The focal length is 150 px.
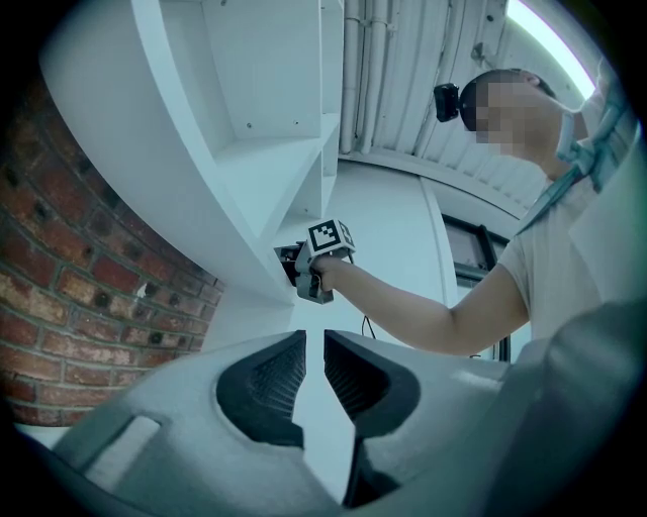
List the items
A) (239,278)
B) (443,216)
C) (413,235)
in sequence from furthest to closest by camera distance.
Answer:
(443,216) → (413,235) → (239,278)

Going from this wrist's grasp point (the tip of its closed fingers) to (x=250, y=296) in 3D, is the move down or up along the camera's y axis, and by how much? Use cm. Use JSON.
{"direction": "down", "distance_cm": 7.1}

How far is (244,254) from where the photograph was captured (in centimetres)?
17.7

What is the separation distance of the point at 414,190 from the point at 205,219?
1573 millimetres

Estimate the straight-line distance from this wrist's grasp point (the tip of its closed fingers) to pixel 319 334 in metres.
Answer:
0.61

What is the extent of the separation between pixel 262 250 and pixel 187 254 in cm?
24.4

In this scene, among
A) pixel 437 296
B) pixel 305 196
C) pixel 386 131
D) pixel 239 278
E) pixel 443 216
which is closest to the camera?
pixel 239 278

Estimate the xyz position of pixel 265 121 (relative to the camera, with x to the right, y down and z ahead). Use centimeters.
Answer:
(-13.7, -32.8, 28.9)

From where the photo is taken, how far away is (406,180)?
130.0cm

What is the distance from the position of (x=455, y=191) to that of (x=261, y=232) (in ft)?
6.42

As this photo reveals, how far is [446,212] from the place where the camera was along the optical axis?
1.50 m

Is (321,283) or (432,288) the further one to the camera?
(432,288)

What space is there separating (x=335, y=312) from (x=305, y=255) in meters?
0.51

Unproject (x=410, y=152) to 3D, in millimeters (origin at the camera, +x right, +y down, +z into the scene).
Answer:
(960, -1109, 1323)

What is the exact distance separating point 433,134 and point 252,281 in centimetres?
192.1

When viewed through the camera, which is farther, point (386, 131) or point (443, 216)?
point (443, 216)

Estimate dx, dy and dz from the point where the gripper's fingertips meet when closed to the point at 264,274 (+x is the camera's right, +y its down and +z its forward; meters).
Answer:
(-0.096, -0.025, 0.115)

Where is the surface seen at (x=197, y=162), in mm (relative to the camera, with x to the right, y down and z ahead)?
(-78, -59, 71)

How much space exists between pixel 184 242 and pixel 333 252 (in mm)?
270

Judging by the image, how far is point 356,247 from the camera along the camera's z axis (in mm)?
898

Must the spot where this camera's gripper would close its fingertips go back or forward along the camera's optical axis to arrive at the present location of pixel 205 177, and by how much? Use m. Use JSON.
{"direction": "back", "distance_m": 0.028}

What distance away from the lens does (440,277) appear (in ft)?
2.63

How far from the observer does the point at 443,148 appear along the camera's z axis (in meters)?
1.14

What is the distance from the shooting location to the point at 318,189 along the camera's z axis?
0.45 meters

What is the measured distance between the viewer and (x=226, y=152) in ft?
0.96

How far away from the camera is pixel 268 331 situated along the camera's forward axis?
38.6 cm

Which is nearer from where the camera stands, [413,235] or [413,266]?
[413,266]
